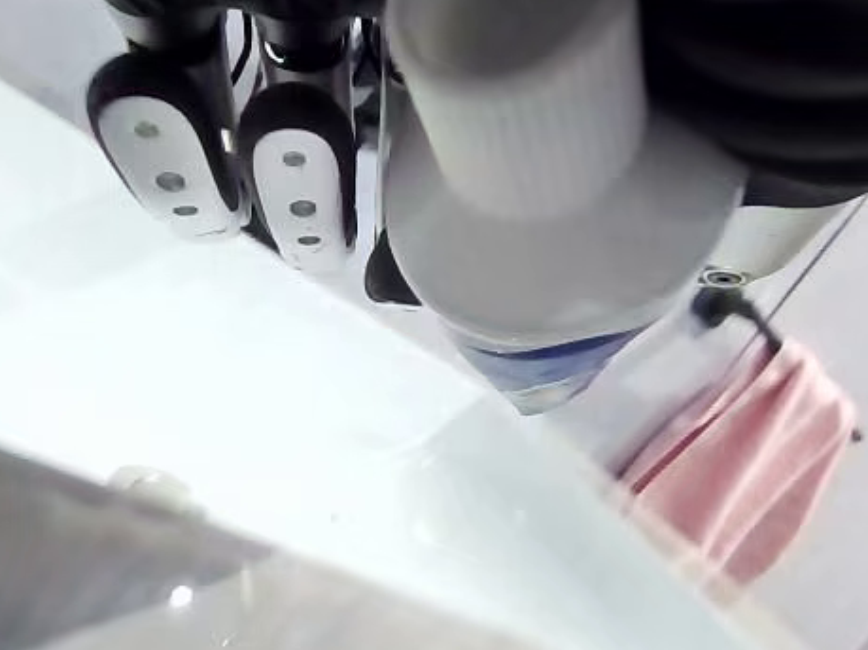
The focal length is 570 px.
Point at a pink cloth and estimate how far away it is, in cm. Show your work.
Location: (734, 471)
Edge pixels: (683, 533), (828, 376)
Apparent size = √((828 - 683)² + (533 - 376)²) = 214 px
Physical size ≈ 26.6 cm
Distance = focal length · physical size / apparent size = 570 · 26.6 / 214 = 70.9 cm
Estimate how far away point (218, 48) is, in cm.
8.3
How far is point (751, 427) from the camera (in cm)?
68.5
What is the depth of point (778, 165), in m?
0.065
